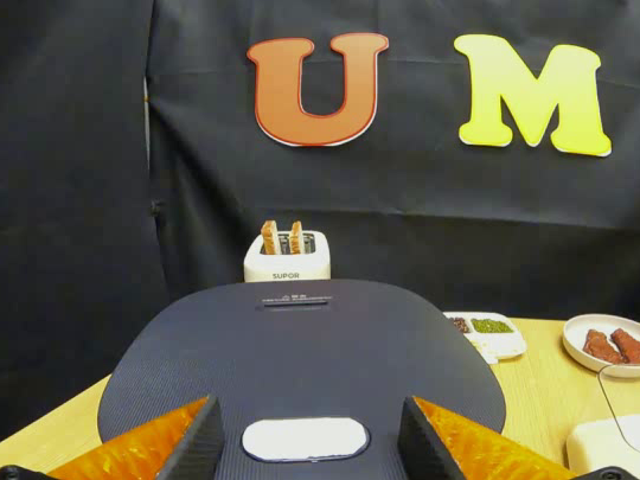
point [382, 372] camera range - 17.0 cm
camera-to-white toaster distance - 52.3 cm
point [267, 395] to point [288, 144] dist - 72.5 cm
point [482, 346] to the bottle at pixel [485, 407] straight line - Not in frame
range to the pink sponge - Can't see any pink sponge
